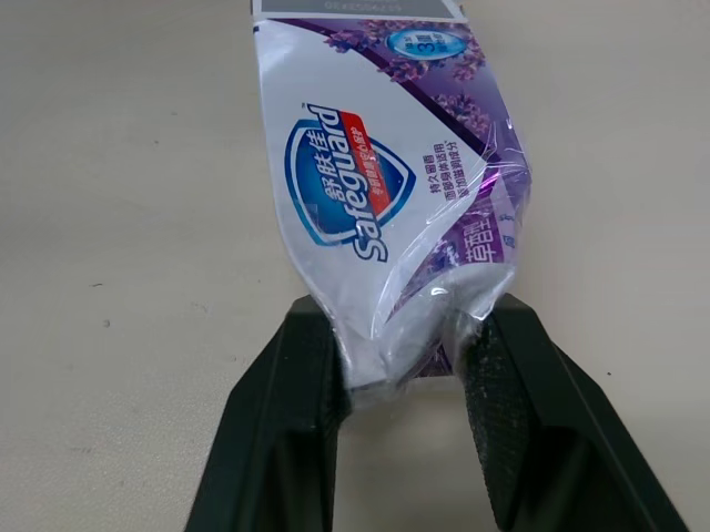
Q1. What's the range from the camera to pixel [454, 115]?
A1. 10.4cm or so.

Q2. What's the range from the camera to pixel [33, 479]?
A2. 9.2cm or so.

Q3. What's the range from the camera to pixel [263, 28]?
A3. 11.8cm or so.

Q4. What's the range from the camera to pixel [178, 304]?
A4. 11.2cm or so.

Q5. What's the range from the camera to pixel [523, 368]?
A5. 6.5cm or so.

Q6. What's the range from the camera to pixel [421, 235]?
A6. 8.6cm or so.

